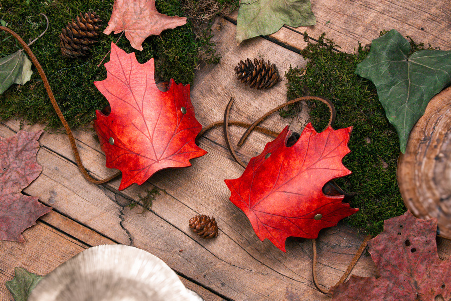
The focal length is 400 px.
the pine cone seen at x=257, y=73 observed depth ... 0.32 m
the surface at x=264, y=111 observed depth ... 0.33 m
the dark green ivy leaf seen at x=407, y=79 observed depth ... 0.30 m
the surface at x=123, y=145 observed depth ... 0.29 m
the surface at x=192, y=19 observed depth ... 0.33 m
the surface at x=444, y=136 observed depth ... 0.28 m
